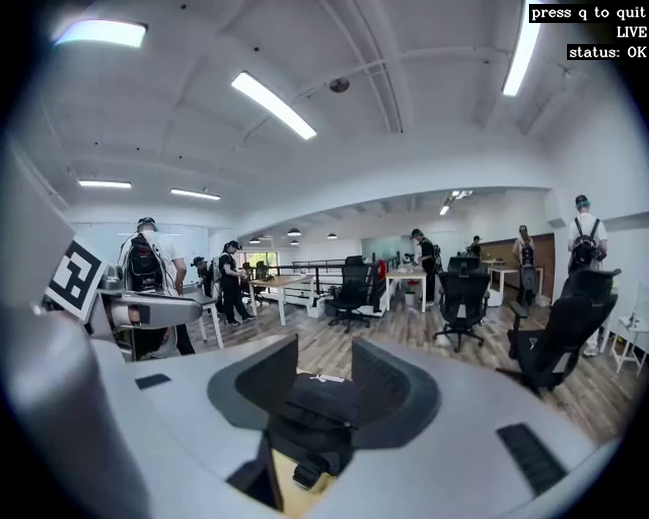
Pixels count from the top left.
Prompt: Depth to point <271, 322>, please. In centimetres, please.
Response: 267

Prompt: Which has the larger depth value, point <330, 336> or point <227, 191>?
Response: point <227, 191>

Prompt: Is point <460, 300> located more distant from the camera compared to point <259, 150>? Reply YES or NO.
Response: NO

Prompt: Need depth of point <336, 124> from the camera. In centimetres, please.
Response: 229

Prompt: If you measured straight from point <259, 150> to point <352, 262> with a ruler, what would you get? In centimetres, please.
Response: 327

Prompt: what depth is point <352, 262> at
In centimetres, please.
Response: 268

